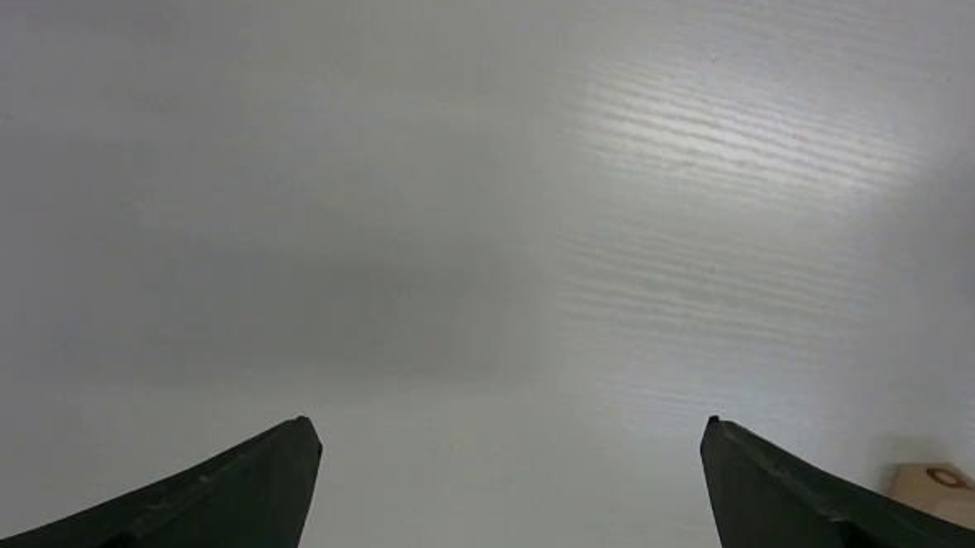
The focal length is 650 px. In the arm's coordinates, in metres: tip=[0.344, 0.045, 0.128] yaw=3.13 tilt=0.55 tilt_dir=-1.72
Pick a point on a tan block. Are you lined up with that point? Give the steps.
Tan block: at (941, 494)
Spot straight below the gripper: (492, 303)
Offset right in the image ≈ 0.198 m
Offset up in the image ≈ -0.090 m
Image right, in the arm's axes = (cos(yaw), sin(yaw)) = (cos(3.13), sin(3.13)) = (-1.000, 0.012)
Image up, in the arm's axes = (-sin(yaw), cos(yaw)) = (-0.012, -1.000)
Move = offset right × image right + offset up × image up = 0.198 × (-1.000, 0.012) + (-0.090) × (-0.012, -1.000) = (-0.197, 0.092) m
New position = tip + move = (0.344, 0.045) + (-0.197, 0.092) = (0.147, 0.137) m
Distance to move = √((-0.197)² + 0.092²) = 0.217 m
Lined up (within 0.02 m)? 0.217 ≥ 0.02, so no
